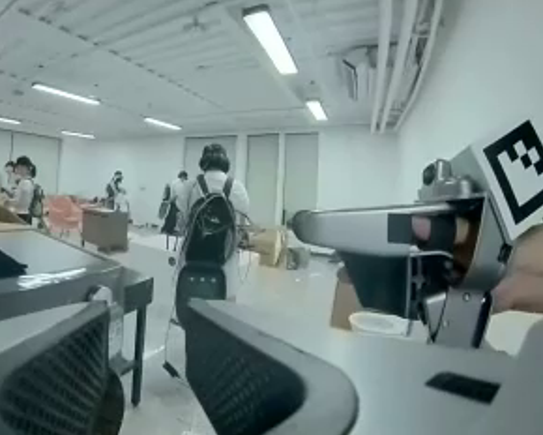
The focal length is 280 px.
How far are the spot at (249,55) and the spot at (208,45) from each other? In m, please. 0.52 meters
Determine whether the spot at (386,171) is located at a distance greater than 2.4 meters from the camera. yes
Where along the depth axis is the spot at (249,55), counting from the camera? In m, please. 3.02 meters
